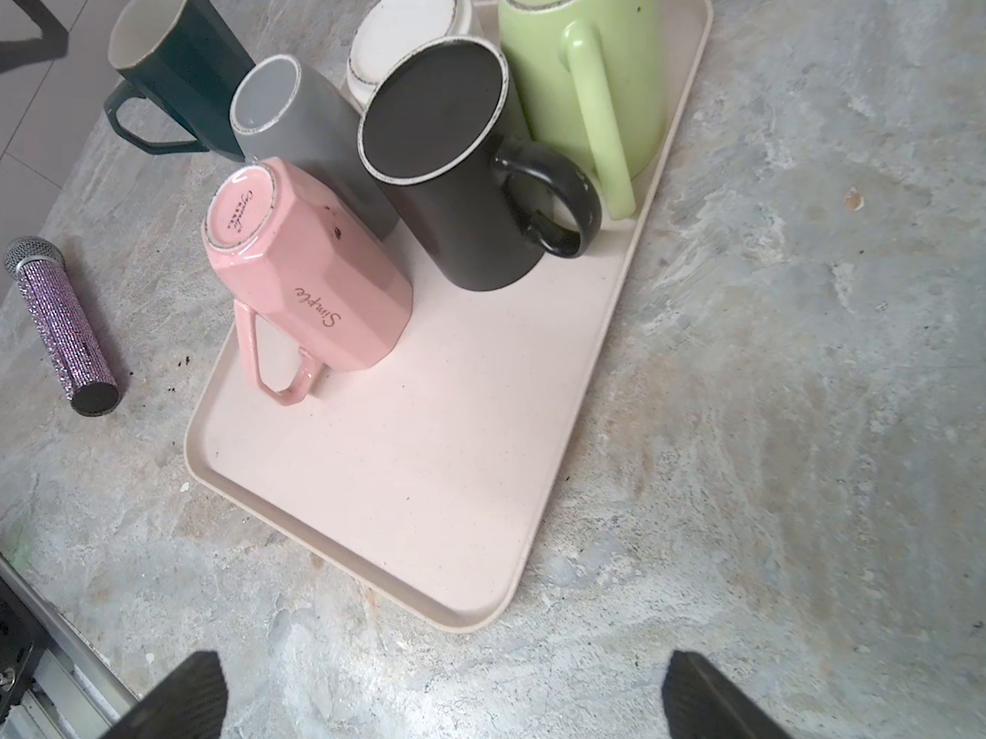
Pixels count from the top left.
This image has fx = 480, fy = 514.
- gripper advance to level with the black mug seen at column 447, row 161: 180 mm
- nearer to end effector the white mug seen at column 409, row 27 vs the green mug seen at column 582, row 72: the green mug
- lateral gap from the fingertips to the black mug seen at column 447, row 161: 7 mm right
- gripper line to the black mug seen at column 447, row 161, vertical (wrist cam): 80 mm up
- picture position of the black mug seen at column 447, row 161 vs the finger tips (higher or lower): higher
